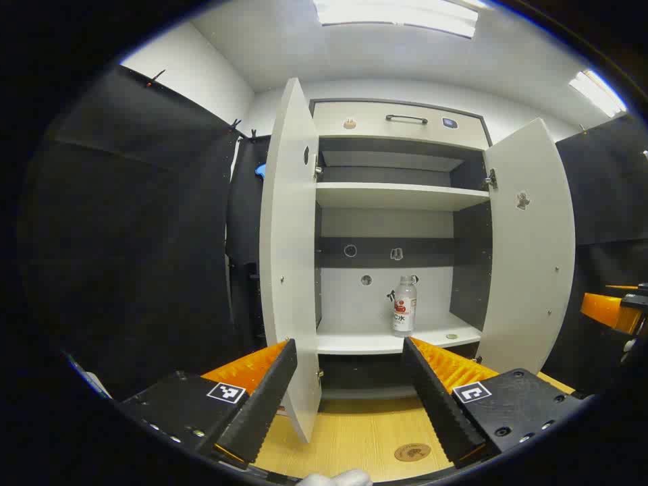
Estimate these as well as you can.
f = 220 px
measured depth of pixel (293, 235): 307 mm
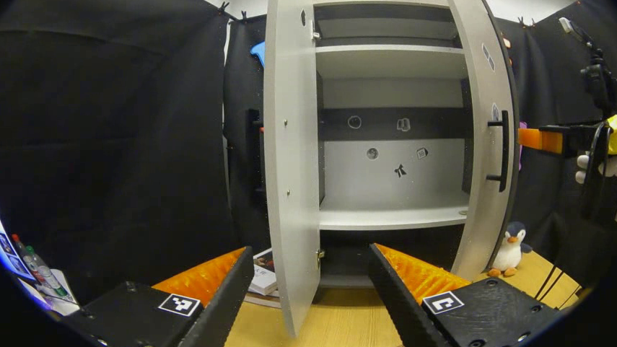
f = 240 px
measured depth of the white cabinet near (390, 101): 656 mm
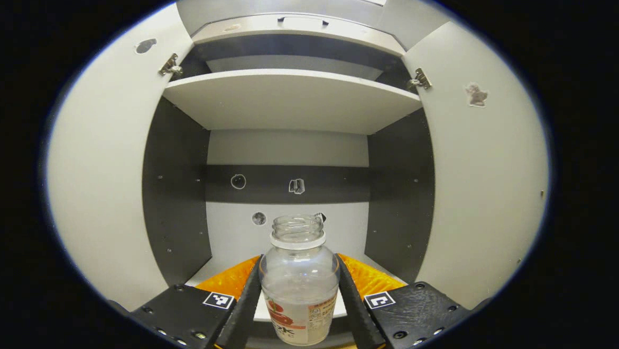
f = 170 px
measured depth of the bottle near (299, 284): 85 mm
